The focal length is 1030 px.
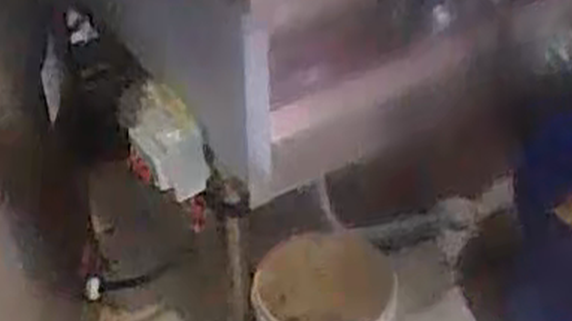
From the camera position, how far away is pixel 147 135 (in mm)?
1276

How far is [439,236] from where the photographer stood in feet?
5.288

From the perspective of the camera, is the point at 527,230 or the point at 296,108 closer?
the point at 296,108

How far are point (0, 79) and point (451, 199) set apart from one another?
0.697 metres

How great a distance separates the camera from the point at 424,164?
1.483 m

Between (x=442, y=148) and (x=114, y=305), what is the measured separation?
60.7 cm

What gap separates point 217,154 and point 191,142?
36mm

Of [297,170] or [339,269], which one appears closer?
[297,170]

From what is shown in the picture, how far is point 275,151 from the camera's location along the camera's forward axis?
1208 millimetres

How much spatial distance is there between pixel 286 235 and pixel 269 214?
71 millimetres

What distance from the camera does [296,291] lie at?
1.616 metres

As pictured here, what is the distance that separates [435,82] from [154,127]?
36.1cm

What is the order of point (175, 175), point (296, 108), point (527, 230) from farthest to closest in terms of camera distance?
point (527, 230) → point (175, 175) → point (296, 108)

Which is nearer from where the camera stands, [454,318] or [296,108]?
[296,108]

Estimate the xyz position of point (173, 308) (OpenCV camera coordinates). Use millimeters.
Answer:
(-190, 251, 1748)

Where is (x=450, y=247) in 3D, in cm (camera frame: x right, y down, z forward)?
(25.8, 13.6, 161.5)

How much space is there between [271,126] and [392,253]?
498 millimetres

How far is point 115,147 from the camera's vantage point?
1.316m

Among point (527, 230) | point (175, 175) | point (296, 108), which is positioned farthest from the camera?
point (527, 230)

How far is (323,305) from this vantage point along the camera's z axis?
5.423 feet

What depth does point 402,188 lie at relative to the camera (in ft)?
4.861

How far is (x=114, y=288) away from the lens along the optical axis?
5.261 ft

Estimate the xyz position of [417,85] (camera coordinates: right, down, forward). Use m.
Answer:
(0.165, -0.094, 1.300)
